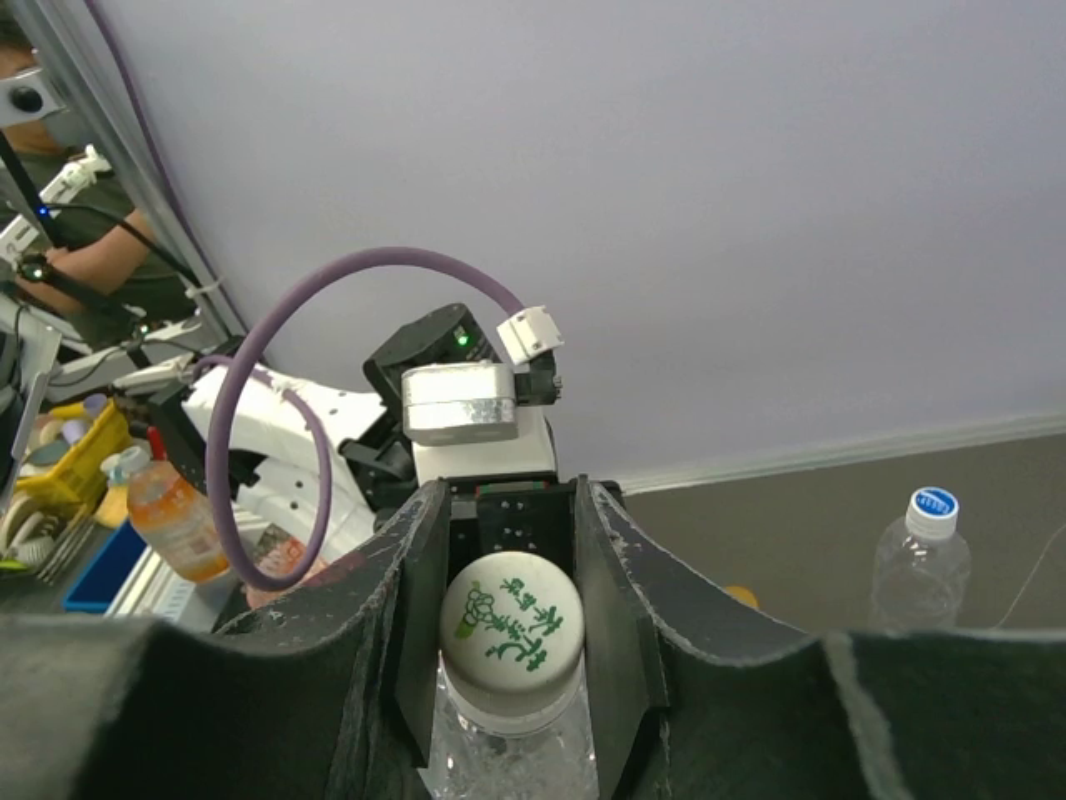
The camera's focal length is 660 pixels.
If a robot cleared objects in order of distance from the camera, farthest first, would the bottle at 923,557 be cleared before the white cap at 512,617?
yes
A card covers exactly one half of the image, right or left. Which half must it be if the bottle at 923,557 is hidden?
right
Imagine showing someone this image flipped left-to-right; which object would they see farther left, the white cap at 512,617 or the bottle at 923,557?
the bottle
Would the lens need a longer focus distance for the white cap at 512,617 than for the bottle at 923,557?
no
